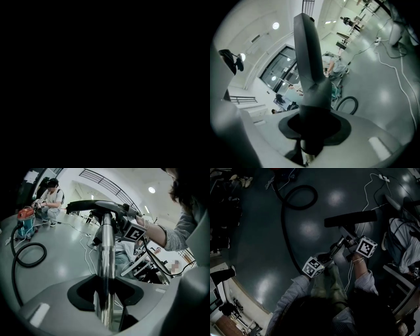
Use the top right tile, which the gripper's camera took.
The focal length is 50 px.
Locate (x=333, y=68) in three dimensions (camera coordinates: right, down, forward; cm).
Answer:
(45.0, -39.4, 119.7)

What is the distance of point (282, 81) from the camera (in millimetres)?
2786

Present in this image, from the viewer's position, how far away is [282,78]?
2763 millimetres

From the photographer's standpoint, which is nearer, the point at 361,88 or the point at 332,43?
the point at 361,88

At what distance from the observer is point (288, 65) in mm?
3103

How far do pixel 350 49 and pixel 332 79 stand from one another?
74.98 inches

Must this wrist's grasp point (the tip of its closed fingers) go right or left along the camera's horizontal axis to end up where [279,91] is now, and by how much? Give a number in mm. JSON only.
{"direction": "left", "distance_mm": 2216}

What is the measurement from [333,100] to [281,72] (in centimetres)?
348.7

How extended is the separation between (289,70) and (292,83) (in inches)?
35.23

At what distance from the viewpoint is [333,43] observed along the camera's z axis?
398.6cm

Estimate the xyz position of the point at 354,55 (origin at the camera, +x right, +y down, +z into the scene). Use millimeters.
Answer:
(1225, -896, 1212)

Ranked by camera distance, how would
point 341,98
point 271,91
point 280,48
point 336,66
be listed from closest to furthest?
point 341,98
point 336,66
point 271,91
point 280,48

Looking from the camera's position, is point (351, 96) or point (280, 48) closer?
point (351, 96)

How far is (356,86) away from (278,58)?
4795mm

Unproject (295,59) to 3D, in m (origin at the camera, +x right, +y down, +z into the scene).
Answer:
(-1.469, -1.726, 3.171)

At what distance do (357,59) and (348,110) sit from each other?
1287mm

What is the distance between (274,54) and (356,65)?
194.10 inches

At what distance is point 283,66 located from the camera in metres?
3.052

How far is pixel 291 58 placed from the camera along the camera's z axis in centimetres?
325.4

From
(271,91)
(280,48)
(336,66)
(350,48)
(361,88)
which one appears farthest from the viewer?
(280,48)

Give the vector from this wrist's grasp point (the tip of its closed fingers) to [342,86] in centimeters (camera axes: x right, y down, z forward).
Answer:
(67.5, 1.2, 104.1)

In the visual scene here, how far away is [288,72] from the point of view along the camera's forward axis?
115.08 inches

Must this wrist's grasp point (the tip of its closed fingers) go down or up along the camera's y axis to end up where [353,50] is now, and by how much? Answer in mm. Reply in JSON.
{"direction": "up", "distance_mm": 1360}

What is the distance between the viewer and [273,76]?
2.797m

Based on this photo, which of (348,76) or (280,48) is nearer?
(348,76)

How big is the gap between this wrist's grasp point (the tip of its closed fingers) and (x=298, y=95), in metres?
2.939

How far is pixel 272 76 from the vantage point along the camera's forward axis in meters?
2.767
